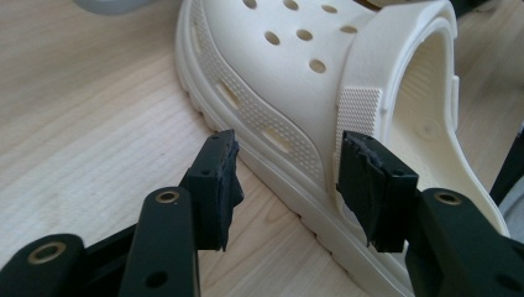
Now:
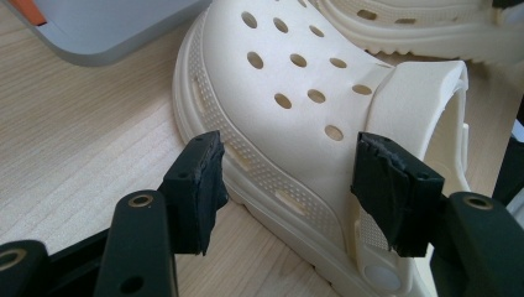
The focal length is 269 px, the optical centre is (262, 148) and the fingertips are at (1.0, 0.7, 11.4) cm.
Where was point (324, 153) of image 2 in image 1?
[307, 85]
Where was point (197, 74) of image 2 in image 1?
[196, 17]
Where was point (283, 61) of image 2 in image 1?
[276, 3]
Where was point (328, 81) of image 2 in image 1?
[317, 22]
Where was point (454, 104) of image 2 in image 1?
[440, 49]
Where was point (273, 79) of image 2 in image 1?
[265, 19]
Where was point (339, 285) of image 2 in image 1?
[324, 236]
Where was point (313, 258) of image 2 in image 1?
[300, 206]
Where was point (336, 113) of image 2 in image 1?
[321, 49]
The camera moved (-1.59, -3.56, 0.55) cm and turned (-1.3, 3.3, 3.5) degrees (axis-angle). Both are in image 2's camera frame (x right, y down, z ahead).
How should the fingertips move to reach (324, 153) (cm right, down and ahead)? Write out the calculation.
Match in image 1: (307, 85)
Lens distortion: small
With the camera's turn undone = (307, 85) rotated by (1.3, -3.3, -3.5) degrees = (287, 77)
Shift in y = 77 - 153 = -76 px
Pixels from centre = 77 - 148 = -71 px
Depth = (focal length * move down - pixels from centre * move ahead) / shift = (269 * (-3.56) - (-71) * 0.55) / (-76) = (-957.64 - (-39.05)) / (-76) = -918.59 / (-76) = 12.1 cm
Right of the camera = (x - centre x) * depth / focal length = (324 - 262) * 12.1 / 269 = 2.8 cm
Down from the camera = (y - centre y) * depth / focal length = (153 - 148) * 12.1 / 269 = 0.2 cm
From the fingertips = (right, down, depth) - fingertips = (2.8, 0.2, 12.1) - (1.0, 0.7, 11.4) = (1.8, -0.5, 0.7) cm
Would the fingertips close on that exact spot? maybe
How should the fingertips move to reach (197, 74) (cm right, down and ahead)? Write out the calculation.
Match in image 1: (196, 17)
Lens distortion: small
With the camera's turn undone = (196, 17) rotated by (1.3, -3.3, -3.5) degrees = (170, 12)
Shift in y = 12 - 74 = -62 px
Pixels from centre = 12 - 148 = -136 px
Depth = (focal length * move down - pixels from centre * move ahead) / shift = (269 * (-3.56) - (-136) * 0.55) / (-62) = (-957.64 - (-74.8)) / (-62) = -882.84 / (-62) = 14.2 cm
Right of the camera = (x - centre x) * depth / focal length = (197 - 262) * 14.2 / 269 = -3.4 cm
Down from the camera = (y - centre y) * depth / focal length = (74 - 148) * 14.2 / 269 = -3.9 cm
From the fingertips = (right, down, depth) - fingertips = (-3.4, -3.9, 14.2) - (1.0, 0.7, 11.4) = (-4.4, -4.6, 2.8) cm
Would the fingertips close on that exact spot? no
